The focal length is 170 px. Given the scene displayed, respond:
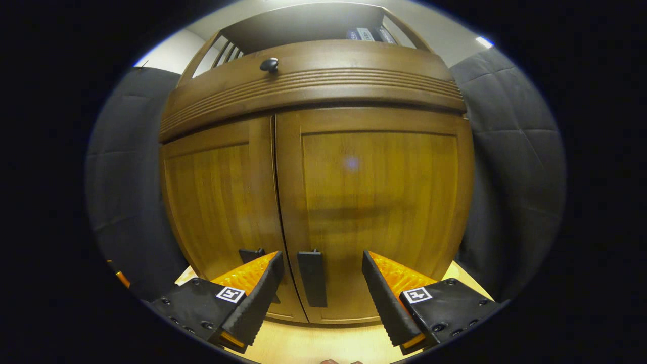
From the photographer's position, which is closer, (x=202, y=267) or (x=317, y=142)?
(x=317, y=142)

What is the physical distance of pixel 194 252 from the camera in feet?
0.77

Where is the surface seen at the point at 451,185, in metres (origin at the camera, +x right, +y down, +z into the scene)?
(0.171, -0.001, 0.170)

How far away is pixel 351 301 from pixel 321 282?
100 mm

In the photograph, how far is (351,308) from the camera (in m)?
0.23

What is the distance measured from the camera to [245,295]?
0.218ft

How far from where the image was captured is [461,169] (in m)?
0.16

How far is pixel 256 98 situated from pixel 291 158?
0.11 meters

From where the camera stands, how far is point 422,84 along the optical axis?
0.15 meters

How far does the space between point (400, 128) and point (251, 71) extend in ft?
0.77

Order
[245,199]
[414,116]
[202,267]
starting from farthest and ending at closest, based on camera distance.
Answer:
[202,267] > [245,199] > [414,116]

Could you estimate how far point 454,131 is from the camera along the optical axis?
0.15m

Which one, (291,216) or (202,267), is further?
(202,267)

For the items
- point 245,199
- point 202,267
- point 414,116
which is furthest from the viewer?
point 202,267

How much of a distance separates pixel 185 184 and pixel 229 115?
15.3cm

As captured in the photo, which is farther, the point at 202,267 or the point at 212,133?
the point at 202,267

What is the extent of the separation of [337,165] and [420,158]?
0.334ft

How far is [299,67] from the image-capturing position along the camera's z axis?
0.544 feet

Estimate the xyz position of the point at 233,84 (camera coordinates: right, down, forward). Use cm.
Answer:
(-14.1, -17.9, 17.5)

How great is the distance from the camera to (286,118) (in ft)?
0.58

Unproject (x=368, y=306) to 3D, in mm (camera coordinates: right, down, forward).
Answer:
(85, 267, 226)

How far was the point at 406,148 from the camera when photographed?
0.17 meters

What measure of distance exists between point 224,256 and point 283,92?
1.006ft
